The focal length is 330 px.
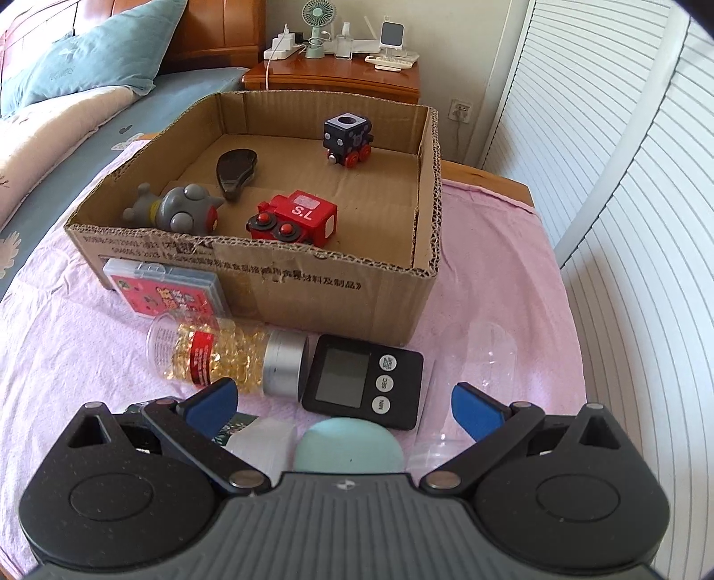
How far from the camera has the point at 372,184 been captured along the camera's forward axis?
30.0 centimetres

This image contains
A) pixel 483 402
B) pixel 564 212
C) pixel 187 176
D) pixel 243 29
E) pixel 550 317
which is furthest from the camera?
pixel 243 29

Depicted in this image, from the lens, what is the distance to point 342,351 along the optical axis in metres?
0.208

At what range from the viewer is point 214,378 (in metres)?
0.166

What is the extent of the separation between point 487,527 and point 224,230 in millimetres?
256

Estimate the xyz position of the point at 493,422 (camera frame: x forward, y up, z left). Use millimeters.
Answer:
(94, -37, -47)

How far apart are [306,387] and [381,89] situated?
2.586ft

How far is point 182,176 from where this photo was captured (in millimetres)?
296

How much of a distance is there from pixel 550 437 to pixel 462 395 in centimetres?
4.4

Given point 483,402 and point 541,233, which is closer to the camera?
point 483,402

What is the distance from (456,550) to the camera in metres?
0.038

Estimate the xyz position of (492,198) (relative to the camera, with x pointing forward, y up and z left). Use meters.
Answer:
(0.327, 0.118, -0.162)

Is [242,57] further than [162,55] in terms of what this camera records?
Yes

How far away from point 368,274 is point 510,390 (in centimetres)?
13.5

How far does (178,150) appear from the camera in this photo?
0.922ft

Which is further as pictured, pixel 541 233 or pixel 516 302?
pixel 541 233

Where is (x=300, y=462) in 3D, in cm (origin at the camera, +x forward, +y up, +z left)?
(15.7, -8.1, 2.3)

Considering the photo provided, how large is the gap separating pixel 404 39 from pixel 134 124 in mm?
909

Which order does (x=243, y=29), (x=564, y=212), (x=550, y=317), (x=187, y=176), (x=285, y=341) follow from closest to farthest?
(x=285, y=341) → (x=550, y=317) → (x=187, y=176) → (x=564, y=212) → (x=243, y=29)

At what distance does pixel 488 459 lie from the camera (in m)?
0.062

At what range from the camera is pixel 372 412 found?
18.7 cm

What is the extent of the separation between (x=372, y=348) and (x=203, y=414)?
12.8cm

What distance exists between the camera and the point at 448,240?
0.933 ft
